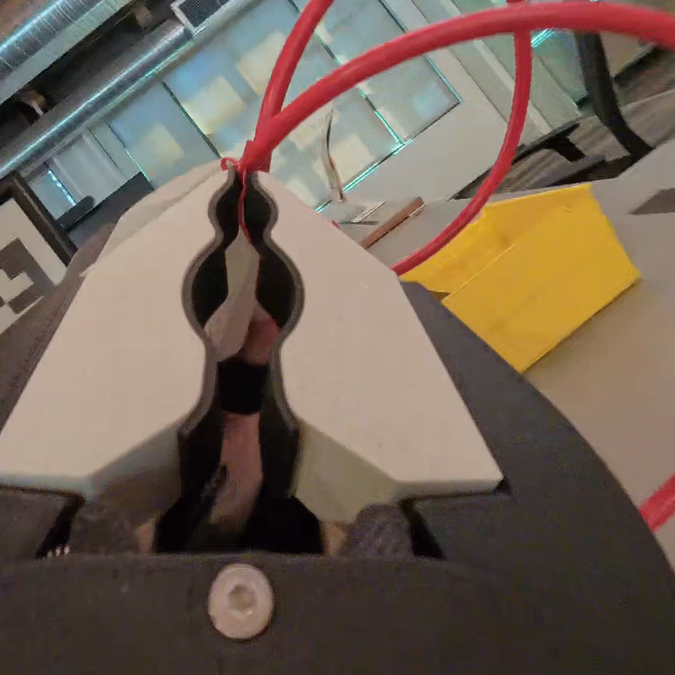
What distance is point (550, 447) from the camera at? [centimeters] 7.8 centimeters
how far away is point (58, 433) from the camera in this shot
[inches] 2.6 inches
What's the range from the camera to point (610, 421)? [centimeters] 43.9 centimeters
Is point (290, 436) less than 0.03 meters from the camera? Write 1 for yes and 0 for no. 0
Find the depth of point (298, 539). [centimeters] 30.1 centimeters
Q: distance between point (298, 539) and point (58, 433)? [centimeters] 25.0 centimeters
